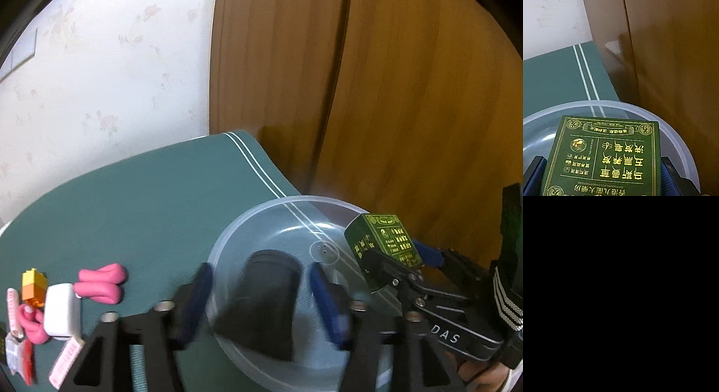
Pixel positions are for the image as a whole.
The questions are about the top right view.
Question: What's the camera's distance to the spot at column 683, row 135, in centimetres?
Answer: I'd estimate 19.2 centimetres.

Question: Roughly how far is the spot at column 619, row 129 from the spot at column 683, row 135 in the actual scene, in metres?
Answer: Looks like 0.100 metres.

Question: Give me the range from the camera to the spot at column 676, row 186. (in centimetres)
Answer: That's 8.4 centimetres.

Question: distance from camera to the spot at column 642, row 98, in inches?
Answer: 11.5 inches, roughly.

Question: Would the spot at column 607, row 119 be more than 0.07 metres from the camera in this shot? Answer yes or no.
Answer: yes

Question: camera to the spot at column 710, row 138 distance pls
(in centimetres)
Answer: I'd estimate 14.3 centimetres.

